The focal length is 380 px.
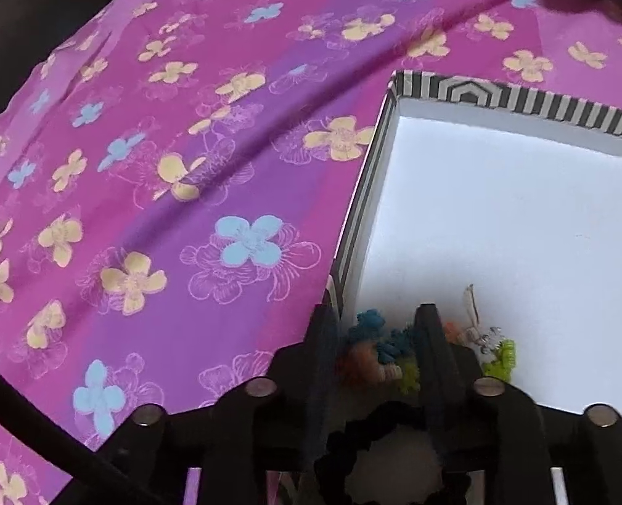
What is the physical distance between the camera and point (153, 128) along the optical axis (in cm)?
26.7

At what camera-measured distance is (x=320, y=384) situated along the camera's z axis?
0.09 m

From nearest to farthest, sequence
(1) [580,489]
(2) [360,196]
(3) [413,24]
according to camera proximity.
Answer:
1. (1) [580,489]
2. (2) [360,196]
3. (3) [413,24]

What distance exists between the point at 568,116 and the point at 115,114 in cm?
34.9

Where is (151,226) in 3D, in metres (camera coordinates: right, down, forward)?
(-0.095, -0.014, 0.210)

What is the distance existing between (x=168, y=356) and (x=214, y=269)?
0.05m

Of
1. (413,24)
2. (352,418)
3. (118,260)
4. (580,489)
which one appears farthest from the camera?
(413,24)

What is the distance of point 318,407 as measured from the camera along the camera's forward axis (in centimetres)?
8.0

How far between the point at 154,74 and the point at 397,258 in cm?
28.4

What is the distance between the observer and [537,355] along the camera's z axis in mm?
143

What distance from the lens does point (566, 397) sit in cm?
13.2

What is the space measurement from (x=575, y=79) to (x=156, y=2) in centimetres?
47.9

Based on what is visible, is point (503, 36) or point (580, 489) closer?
point (580, 489)

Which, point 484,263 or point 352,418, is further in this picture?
point 484,263

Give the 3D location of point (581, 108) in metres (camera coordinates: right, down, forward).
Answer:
(0.151, -0.081, 0.163)

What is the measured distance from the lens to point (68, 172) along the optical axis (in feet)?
0.88

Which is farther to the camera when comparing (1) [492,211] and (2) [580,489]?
(1) [492,211]

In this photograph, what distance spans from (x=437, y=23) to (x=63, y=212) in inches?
12.64

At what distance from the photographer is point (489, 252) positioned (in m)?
0.17

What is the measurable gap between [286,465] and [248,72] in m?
0.28

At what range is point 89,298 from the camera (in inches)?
7.82

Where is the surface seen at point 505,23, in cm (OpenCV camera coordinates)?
(16.8, -20.6, 26.1)

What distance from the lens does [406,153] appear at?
20.5cm
